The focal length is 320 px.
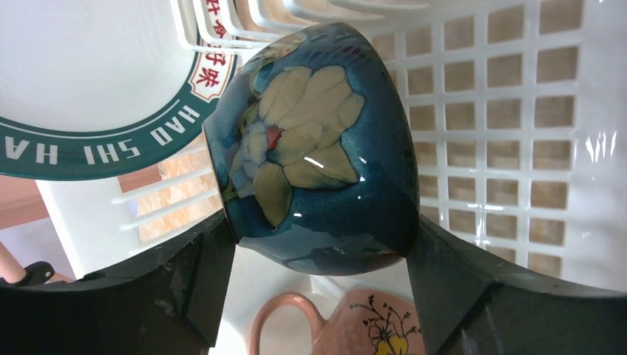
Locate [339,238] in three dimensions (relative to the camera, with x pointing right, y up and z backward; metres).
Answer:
(0.007, -0.020, -0.106)

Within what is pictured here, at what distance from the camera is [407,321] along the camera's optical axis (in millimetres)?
169

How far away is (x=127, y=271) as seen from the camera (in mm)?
77

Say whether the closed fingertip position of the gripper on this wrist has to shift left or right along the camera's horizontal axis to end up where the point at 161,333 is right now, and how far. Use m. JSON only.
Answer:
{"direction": "left", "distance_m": 0.039}

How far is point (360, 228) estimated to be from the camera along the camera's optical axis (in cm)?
10.5

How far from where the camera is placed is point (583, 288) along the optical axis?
0.211 ft

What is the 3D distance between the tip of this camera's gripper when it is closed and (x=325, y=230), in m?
0.044

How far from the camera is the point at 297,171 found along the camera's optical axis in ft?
0.341

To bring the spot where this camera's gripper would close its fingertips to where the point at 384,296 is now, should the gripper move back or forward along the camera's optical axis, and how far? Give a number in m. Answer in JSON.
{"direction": "forward", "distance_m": 0.032}

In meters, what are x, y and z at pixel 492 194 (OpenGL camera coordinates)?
(0.092, -0.009, -0.168)

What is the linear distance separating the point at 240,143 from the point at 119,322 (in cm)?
6.7

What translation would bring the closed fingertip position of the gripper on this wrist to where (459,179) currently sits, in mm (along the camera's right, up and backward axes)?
(78, 18, -27)

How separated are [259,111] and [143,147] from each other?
12.3 cm

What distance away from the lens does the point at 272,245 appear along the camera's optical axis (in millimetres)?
113

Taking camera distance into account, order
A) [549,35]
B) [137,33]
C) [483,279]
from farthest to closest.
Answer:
[137,33], [549,35], [483,279]

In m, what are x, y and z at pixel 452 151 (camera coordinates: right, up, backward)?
(0.073, 0.014, -0.173)

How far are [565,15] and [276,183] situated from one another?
0.136 meters

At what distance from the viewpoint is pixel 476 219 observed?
0.582ft

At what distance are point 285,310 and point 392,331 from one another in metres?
0.071

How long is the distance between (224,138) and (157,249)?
0.045 metres

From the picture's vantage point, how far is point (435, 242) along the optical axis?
106 millimetres

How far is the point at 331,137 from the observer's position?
10.2 centimetres

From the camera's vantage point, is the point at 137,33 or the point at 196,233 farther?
the point at 137,33

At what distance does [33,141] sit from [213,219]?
116mm

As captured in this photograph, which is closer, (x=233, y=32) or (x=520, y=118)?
(x=520, y=118)

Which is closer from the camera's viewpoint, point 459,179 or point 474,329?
point 474,329

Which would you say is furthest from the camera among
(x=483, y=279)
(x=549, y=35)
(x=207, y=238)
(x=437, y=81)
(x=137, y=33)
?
(x=137, y=33)
